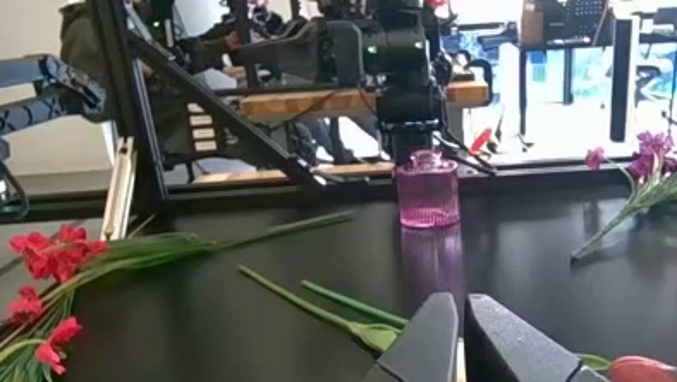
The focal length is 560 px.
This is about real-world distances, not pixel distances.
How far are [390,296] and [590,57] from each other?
4.559 metres

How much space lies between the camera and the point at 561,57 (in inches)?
175.28

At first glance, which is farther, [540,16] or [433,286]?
[540,16]

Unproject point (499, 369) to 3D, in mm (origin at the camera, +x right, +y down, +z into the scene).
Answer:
(22, 25, 74)

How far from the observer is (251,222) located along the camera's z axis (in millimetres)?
723

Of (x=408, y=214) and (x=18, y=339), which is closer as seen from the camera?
(x=18, y=339)

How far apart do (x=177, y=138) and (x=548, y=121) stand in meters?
4.071

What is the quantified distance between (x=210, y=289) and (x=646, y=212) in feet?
1.582

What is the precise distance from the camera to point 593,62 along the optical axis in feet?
14.412

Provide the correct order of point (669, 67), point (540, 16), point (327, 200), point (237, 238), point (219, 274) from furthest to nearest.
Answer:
point (669, 67) > point (540, 16) > point (327, 200) > point (237, 238) > point (219, 274)

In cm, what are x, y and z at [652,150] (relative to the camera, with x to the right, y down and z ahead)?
(40.6, -5.4, 68.1)

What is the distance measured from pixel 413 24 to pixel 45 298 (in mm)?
460

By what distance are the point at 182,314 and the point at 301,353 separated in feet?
0.452

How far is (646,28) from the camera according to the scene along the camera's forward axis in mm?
3761

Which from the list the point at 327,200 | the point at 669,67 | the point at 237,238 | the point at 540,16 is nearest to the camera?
the point at 237,238

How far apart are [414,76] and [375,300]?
0.298 m

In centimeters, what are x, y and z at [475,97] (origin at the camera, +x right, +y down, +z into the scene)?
(41.0, -27.9, 165.6)

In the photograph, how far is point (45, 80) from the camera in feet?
2.711

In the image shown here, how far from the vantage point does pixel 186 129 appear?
0.826m

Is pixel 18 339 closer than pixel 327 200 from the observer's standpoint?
Yes

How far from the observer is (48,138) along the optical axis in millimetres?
4217

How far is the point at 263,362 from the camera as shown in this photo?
0.416 meters

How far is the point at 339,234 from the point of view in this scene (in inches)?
25.55
